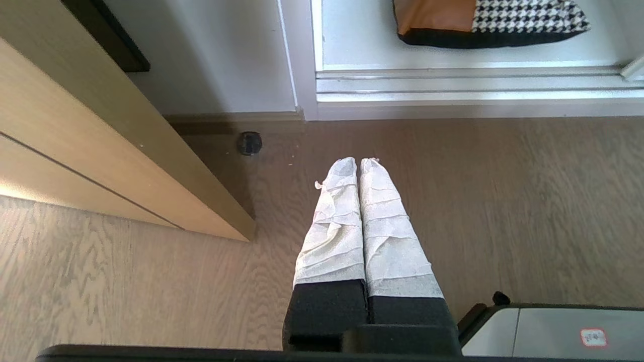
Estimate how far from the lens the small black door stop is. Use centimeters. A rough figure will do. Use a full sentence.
The photo places the small black door stop at a depth of 81 centimetres.
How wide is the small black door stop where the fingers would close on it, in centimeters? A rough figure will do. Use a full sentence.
The real-world width of the small black door stop is close to 6 centimetres.
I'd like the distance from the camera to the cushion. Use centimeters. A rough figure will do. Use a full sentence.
The range from the camera to the cushion is 72 centimetres.
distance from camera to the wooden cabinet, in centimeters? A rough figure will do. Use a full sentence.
The camera sees the wooden cabinet at a depth of 32 centimetres.
